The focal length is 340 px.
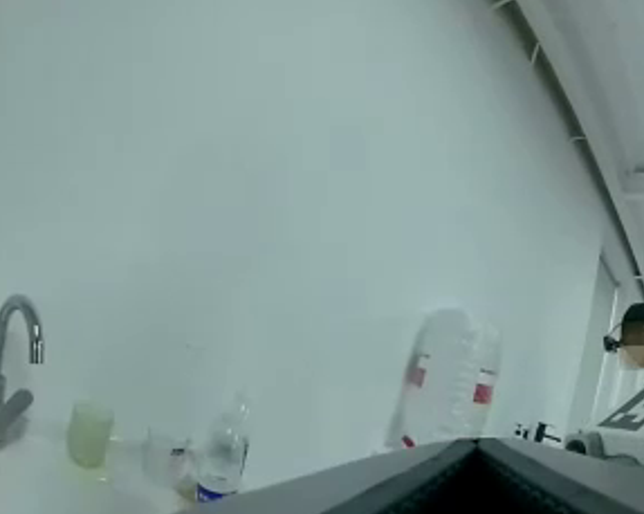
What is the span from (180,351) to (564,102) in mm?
2283

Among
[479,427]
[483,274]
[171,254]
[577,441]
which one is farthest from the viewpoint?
[483,274]

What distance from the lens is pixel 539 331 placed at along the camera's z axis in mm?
1488

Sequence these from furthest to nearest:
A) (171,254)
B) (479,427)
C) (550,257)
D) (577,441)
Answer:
(550,257), (479,427), (171,254), (577,441)

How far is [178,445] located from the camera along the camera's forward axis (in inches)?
25.48

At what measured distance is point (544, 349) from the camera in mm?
1514

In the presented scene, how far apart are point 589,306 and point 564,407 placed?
0.80 m

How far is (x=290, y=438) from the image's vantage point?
32.76 inches

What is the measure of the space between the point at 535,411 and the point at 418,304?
1.15 m

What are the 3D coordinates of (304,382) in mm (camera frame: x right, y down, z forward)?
(-57, 310, 859)

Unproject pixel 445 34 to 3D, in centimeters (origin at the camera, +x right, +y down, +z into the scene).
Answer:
(38.6, -84.2, 109.9)

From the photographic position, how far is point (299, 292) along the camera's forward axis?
859 mm

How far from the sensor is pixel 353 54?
91.7cm

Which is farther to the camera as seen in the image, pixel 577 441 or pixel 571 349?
pixel 571 349

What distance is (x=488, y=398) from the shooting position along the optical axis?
0.87 meters

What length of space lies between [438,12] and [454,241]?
87.1 centimetres

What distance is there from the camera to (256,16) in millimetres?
783

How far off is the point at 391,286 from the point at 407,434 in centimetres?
45.2

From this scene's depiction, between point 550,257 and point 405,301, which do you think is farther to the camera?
point 550,257

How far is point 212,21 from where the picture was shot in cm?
73.5

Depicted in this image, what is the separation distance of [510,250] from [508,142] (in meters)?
0.50

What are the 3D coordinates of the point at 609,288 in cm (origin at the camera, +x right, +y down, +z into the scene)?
(270.9, 29.0, 245.4)

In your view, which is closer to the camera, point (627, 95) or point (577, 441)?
point (577, 441)
